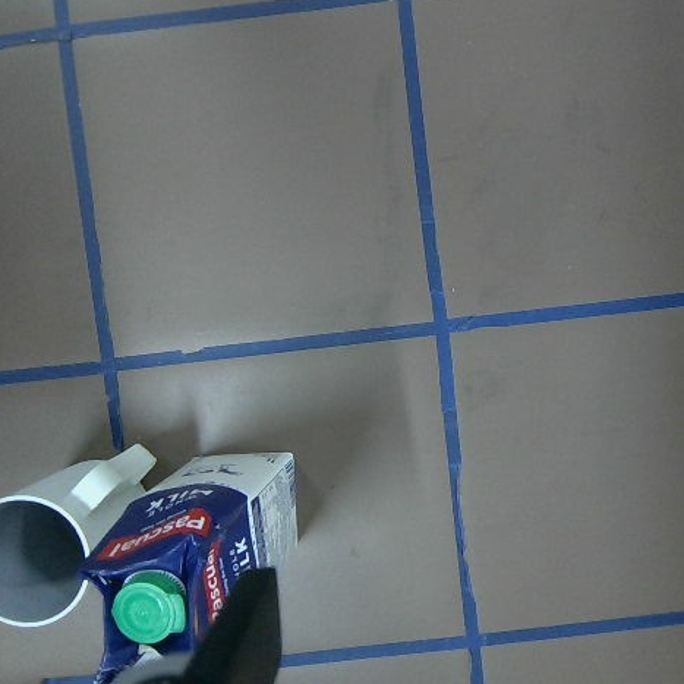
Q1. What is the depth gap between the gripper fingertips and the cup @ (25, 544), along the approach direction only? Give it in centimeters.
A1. 29.0 cm

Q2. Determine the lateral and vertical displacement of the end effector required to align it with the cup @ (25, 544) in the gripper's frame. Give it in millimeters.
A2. left 288 mm; down 113 mm

